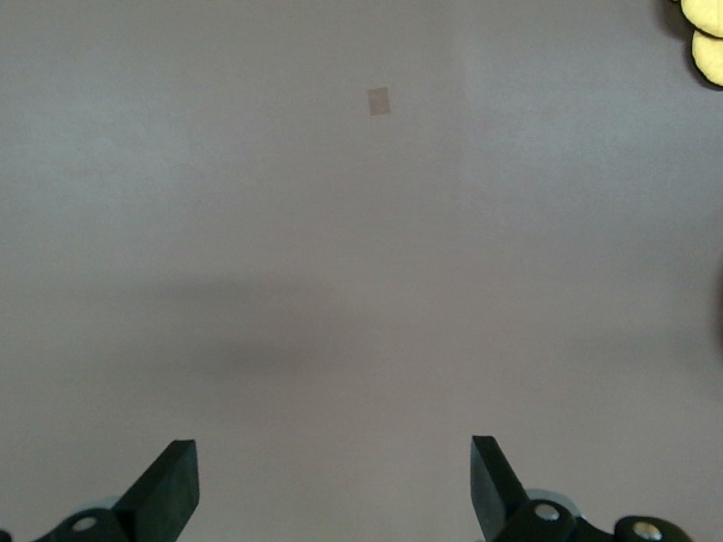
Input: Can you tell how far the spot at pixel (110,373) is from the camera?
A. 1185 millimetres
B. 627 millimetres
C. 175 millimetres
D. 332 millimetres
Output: B
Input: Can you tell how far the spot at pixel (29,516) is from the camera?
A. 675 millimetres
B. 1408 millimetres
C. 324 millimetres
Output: A
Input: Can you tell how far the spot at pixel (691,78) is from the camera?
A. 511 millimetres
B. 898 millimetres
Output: A
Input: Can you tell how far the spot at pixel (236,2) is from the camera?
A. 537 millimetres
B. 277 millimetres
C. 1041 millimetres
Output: A
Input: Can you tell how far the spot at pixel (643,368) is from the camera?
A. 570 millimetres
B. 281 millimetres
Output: A
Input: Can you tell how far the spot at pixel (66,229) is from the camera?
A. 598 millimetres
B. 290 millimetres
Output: A
